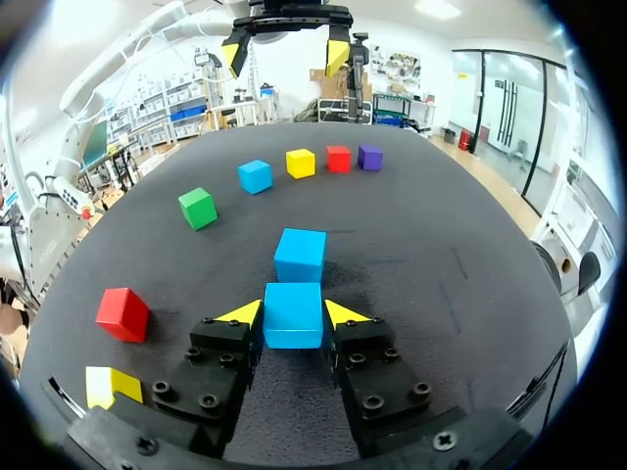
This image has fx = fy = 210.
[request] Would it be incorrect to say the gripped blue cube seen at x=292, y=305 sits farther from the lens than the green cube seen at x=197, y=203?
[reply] Yes
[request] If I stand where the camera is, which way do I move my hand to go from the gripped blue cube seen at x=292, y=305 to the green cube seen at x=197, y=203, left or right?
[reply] Left
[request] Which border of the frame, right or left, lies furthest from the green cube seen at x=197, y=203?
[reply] Right
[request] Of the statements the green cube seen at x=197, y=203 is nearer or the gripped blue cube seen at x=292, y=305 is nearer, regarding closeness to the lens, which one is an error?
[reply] The green cube is nearer
